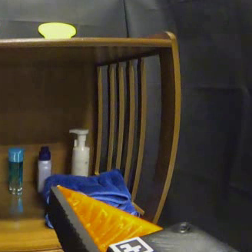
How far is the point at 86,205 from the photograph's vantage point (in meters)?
0.128

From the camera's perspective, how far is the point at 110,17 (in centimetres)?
110.3

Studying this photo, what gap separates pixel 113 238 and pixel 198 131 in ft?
3.209

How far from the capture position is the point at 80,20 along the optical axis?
3.357 ft

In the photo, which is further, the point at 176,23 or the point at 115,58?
the point at 176,23

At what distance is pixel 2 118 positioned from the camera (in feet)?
1.966

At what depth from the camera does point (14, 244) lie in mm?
367

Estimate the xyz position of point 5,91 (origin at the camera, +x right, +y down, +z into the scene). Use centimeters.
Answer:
(-31.2, -10.1, 59.2)

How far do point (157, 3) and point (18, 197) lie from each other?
1.138 metres

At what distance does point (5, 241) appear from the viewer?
37.0 centimetres

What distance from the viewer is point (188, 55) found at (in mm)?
1039

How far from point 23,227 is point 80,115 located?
0.387m

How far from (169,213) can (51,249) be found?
2.808ft

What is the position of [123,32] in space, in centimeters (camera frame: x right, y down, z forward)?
(1.7, -49.0, 114.3)

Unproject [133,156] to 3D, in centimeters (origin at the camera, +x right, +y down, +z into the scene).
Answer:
(2.0, 7.5, 56.4)

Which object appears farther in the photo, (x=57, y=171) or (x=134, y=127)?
(x=57, y=171)

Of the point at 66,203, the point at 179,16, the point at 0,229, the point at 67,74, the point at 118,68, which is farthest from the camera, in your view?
the point at 179,16

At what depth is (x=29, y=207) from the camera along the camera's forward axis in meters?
0.514

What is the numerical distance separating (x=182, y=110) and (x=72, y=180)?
2.263 feet

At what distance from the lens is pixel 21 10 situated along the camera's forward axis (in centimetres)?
87.3

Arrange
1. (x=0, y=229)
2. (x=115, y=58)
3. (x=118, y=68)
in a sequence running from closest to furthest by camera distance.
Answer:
(x=0, y=229), (x=115, y=58), (x=118, y=68)

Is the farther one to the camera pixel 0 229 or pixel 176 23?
pixel 176 23

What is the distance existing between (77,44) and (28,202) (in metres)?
0.417
